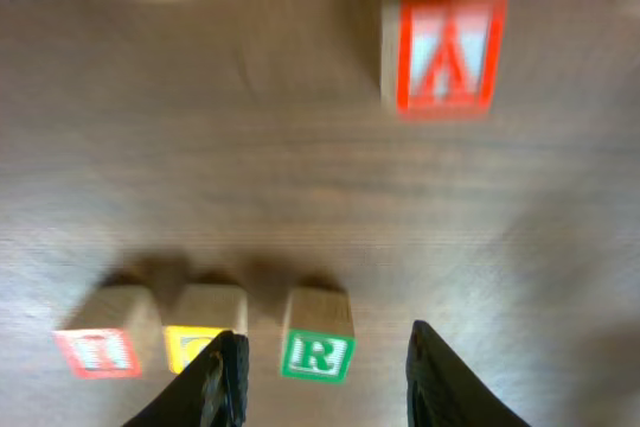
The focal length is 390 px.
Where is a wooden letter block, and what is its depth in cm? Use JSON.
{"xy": [319, 332], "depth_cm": 16.1}
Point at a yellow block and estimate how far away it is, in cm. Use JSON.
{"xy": [187, 338], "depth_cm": 16.1}
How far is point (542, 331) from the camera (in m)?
0.196
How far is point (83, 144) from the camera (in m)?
0.152
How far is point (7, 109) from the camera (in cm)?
14.6
